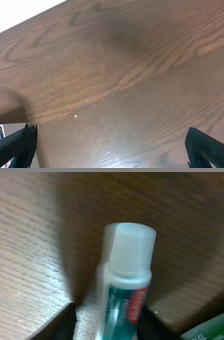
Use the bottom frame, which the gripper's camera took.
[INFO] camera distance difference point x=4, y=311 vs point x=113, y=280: 37 mm.
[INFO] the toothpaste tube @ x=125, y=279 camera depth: 64 mm.
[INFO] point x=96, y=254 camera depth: 81 mm.
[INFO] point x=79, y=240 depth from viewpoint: 77 mm.
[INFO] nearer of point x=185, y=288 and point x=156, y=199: Point x=156, y=199.
